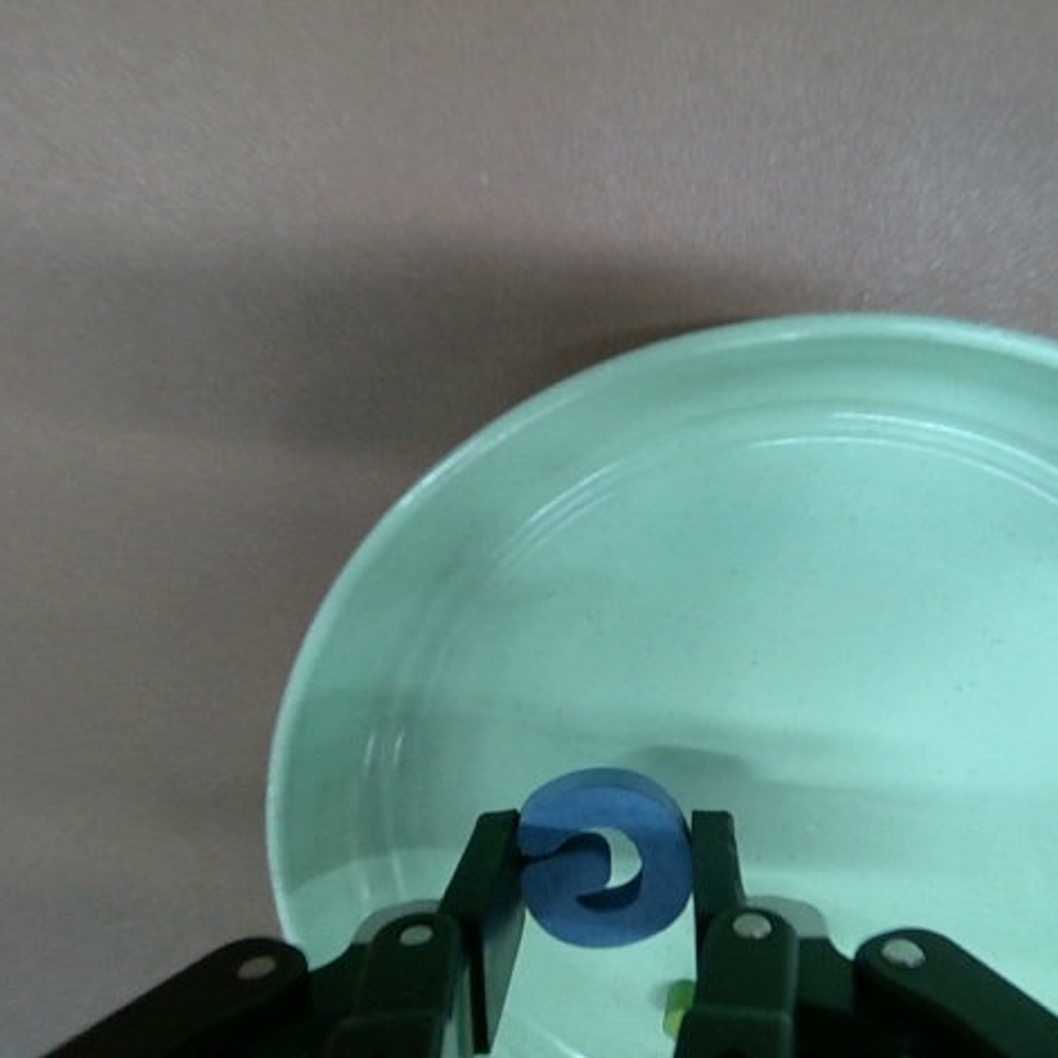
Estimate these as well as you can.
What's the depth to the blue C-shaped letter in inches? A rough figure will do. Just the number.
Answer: 6
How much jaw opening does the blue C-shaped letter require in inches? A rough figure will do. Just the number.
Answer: 1
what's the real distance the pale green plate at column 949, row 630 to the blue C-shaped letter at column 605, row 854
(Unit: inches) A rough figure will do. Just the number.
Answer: 3
